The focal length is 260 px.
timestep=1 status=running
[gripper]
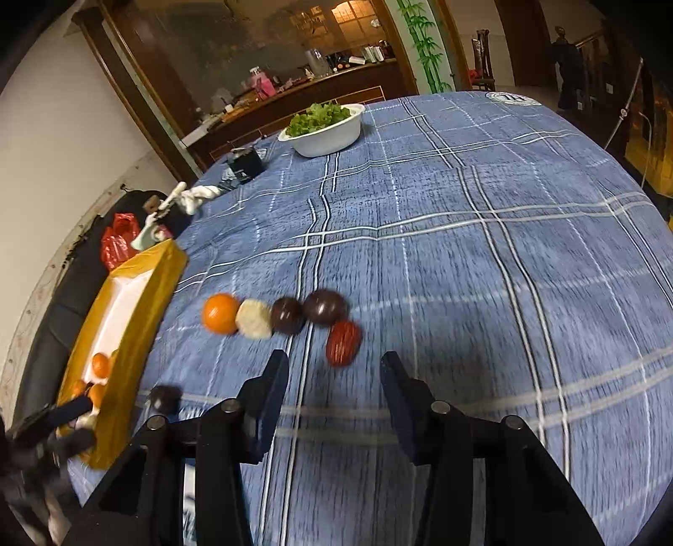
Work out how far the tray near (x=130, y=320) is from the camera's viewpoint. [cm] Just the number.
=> 22.1
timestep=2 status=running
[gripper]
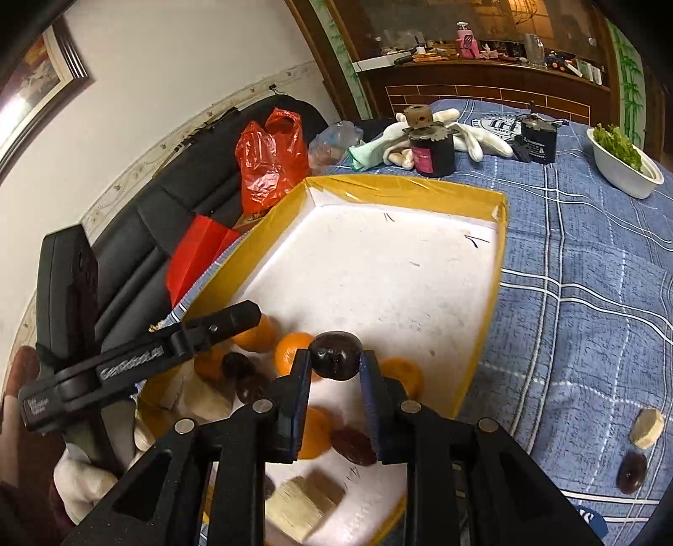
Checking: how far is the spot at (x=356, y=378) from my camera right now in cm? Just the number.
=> 17.0
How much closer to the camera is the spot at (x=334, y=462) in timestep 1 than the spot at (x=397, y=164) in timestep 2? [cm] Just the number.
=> 20.7
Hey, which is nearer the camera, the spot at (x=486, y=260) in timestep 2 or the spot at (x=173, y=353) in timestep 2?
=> spot at (x=173, y=353) in timestep 2
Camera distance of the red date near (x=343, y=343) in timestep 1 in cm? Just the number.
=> 14.8
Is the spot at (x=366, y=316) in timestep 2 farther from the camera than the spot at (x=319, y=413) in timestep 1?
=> yes
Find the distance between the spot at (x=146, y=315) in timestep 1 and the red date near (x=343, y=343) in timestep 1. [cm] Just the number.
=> 24.2
